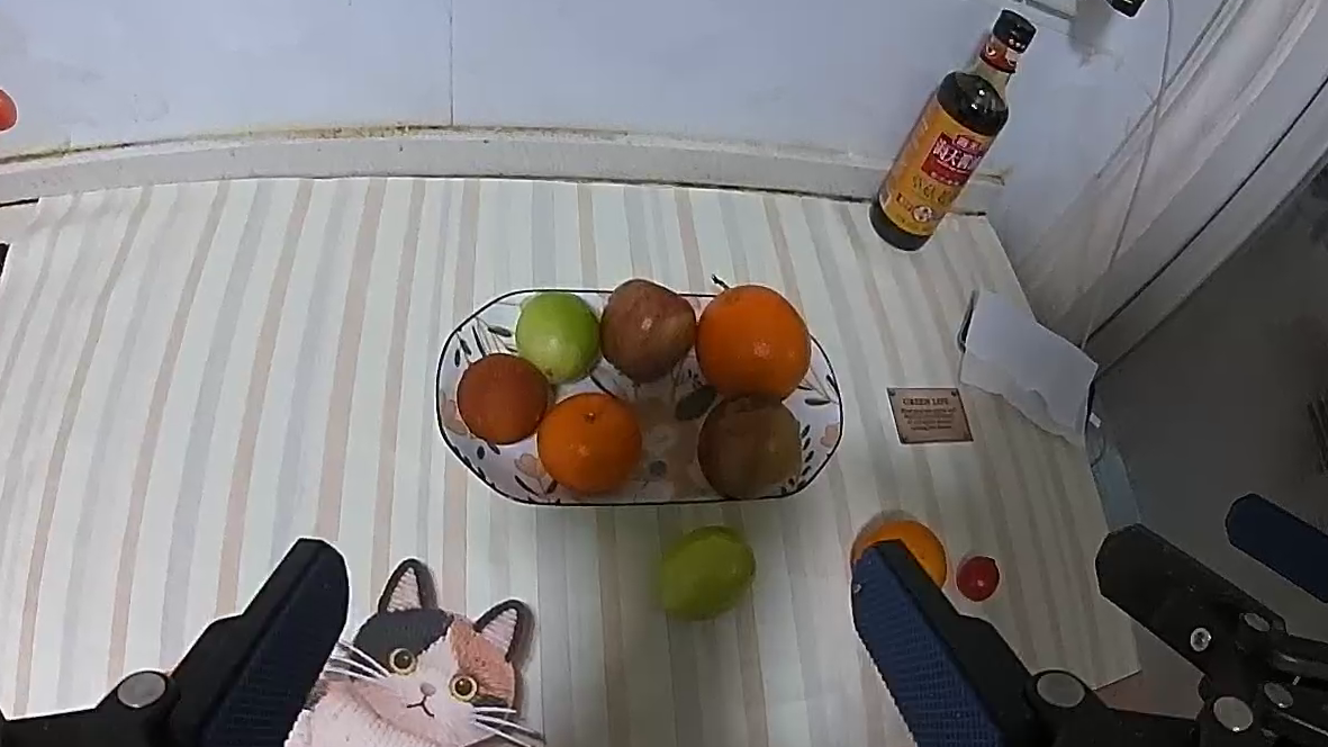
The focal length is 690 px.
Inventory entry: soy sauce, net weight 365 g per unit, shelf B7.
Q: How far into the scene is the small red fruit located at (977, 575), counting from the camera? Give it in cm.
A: 41.1
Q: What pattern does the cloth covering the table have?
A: It has pale stripes in soft colours.
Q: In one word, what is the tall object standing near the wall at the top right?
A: Bottle
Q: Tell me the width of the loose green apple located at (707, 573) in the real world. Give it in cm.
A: 5.6
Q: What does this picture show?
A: A dish of mixed fruit sits on a covered table, with more fruit, a bottle, a cat-shaped item and dark gripper fingers around it.
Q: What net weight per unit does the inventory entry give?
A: 365 g per unit
